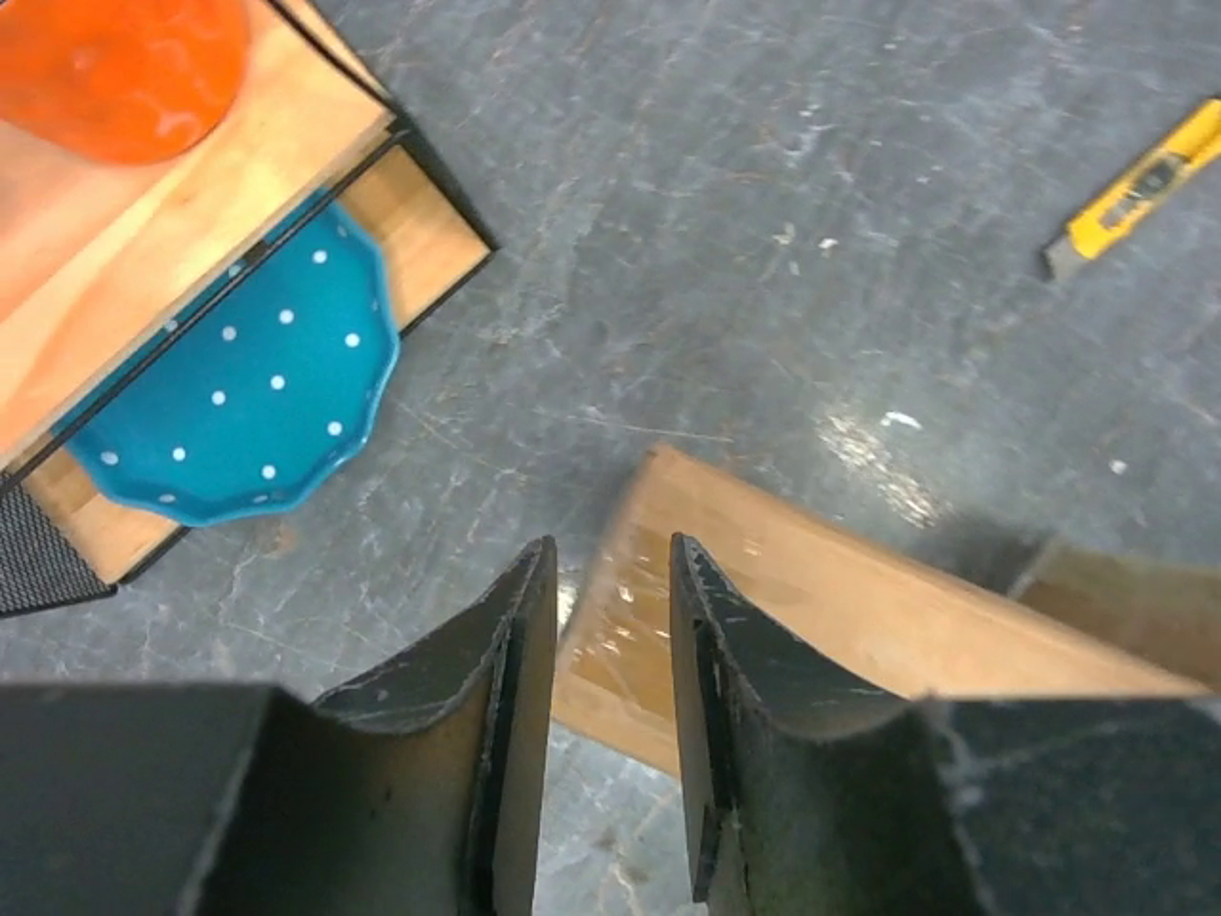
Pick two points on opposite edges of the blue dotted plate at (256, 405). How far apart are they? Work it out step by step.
Actual size ≈ 17.2 cm
Edges: (145, 508), (386, 287)
Size in pixels = √((386 − 145)² + (508 − 287)²) = 327 px
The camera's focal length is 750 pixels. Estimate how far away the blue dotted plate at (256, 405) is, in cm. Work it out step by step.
Depth = focal length × actual size / size in pixels = 750 × 17.2 / 327 = 39.4 cm
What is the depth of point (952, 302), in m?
0.416
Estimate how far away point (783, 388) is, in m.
0.419
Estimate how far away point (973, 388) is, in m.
0.416
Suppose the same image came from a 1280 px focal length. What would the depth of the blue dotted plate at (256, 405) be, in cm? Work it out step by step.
Depth = focal length × actual size / size in pixels = 1280 × 17.2 / 327 = 67.3 cm
